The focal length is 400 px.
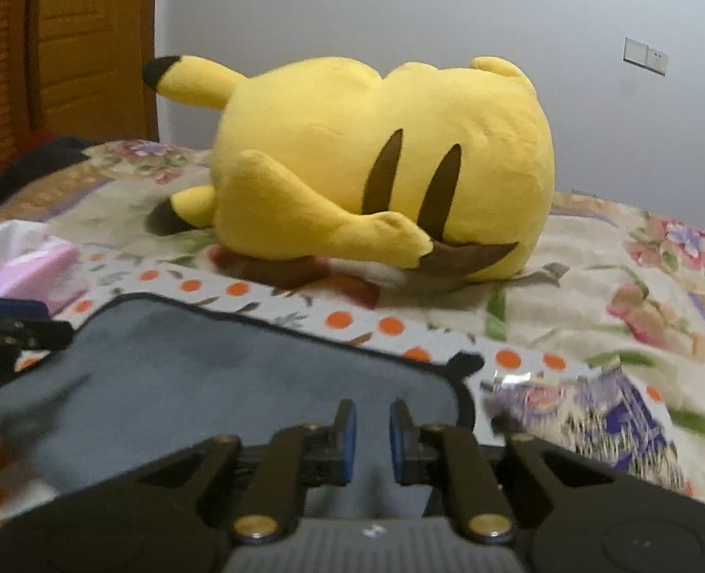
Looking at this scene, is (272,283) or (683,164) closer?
(272,283)

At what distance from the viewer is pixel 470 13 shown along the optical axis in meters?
1.093

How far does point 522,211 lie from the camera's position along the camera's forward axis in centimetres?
34.3

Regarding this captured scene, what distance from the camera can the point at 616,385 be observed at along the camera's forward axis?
218mm

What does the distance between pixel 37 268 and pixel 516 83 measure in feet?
1.639

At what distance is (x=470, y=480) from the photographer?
0.067 m

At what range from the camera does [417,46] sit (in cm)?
121.4

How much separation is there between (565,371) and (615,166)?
4.242 feet

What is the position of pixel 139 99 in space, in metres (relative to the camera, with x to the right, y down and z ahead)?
(-0.973, -0.865, 1.489)

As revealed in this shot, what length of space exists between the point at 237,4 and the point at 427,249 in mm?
1573

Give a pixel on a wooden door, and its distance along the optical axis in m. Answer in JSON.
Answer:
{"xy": [93, 48], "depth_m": 1.134}

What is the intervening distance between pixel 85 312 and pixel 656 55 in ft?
5.419

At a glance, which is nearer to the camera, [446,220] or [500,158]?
[500,158]

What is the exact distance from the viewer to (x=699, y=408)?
248 mm

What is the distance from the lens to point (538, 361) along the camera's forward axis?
0.289 m

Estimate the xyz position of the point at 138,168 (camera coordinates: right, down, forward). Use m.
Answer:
(-0.430, -0.243, 0.697)

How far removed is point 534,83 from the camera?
1145 millimetres

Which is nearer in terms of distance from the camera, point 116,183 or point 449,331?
point 449,331
